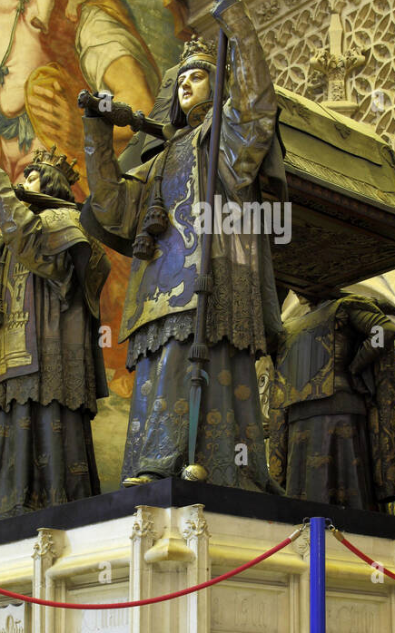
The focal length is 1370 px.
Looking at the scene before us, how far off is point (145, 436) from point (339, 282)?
8.39ft

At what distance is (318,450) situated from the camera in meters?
7.89

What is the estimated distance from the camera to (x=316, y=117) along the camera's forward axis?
305 inches

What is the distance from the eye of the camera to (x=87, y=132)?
6530 millimetres

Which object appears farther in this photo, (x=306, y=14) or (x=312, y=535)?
(x=306, y=14)

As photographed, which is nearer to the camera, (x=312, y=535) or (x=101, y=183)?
(x=312, y=535)

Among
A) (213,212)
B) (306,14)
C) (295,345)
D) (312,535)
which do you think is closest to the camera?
(312,535)

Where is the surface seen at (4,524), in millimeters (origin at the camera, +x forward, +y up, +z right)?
(6191, -929, -863)

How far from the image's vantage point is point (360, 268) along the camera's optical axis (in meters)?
8.22

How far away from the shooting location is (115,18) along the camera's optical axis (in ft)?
44.1

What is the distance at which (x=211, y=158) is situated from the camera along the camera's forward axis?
19.3ft

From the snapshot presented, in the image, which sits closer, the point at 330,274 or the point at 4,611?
the point at 4,611

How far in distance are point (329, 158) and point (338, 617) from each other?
9.20ft

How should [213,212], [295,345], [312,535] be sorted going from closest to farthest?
[312,535] < [213,212] < [295,345]

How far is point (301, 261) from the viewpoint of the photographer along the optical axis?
8.09 metres

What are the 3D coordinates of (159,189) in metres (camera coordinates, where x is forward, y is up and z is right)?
(6.60, 0.61, -0.18)

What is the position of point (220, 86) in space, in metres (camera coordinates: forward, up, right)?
(5.96, 1.01, 0.10)

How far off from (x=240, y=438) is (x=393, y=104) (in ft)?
19.7

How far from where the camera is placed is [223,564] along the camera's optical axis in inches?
209

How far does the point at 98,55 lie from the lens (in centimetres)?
1321

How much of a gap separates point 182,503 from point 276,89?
276cm

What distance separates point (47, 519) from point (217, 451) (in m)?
0.79

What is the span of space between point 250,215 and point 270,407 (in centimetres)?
213
